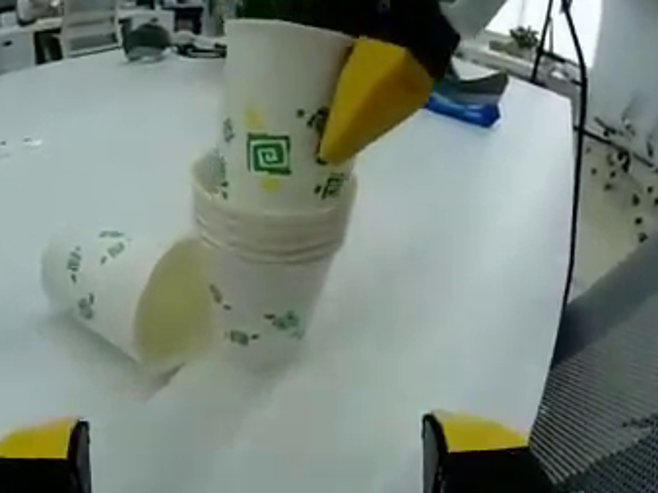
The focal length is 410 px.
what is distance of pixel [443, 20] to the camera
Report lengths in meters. 0.116 m
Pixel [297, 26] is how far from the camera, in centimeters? 12.2 cm
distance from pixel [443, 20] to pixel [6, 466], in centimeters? 17.7 cm
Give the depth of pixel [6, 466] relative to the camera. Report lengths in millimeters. 63 mm
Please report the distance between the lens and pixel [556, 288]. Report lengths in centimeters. 33.5 cm
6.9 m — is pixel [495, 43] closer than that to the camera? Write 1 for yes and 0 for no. 1
